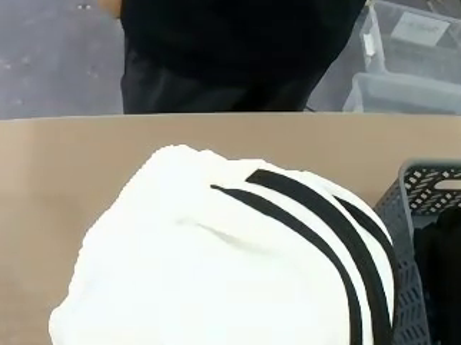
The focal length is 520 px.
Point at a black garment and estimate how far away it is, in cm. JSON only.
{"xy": [152, 89], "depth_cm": 77.9}
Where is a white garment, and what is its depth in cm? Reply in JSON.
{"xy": [193, 287], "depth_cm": 15.1}
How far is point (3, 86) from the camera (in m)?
1.511
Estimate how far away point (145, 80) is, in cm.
77.1
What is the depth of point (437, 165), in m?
0.486
